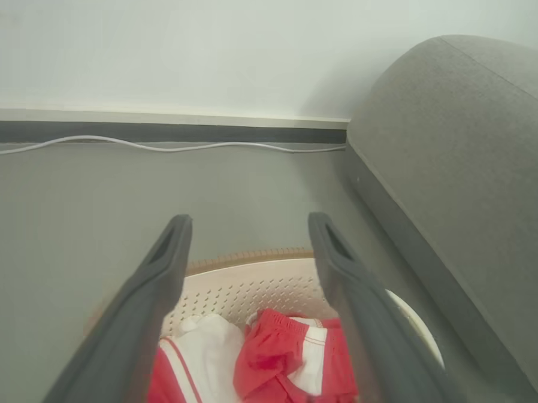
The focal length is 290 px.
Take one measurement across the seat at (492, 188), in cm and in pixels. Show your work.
Physical span: about 49.7 cm
Edge pixels: (492, 39), (492, 379)
Apparent span = 379 - 39 = 340 px
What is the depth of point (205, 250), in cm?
46.1
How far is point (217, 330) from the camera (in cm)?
34.0
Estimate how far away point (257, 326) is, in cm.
30.3
